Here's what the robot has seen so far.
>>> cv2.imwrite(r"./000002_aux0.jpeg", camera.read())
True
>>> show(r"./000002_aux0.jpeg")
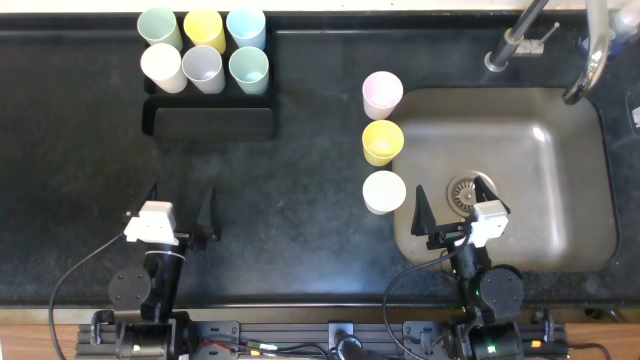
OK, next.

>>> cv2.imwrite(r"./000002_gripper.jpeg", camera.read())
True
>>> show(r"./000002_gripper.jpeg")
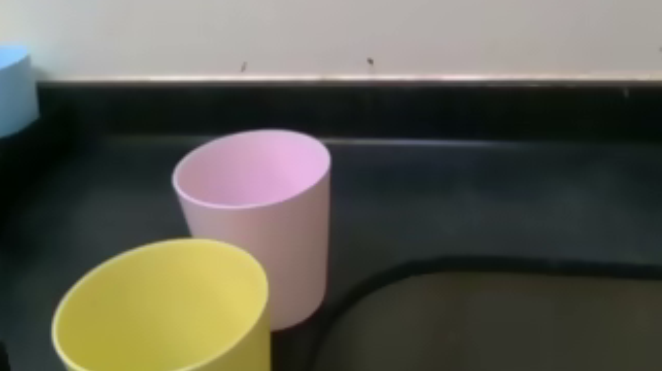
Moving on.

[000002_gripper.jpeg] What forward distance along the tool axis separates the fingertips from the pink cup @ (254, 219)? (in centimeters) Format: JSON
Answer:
{"estimate_cm": 17.1}
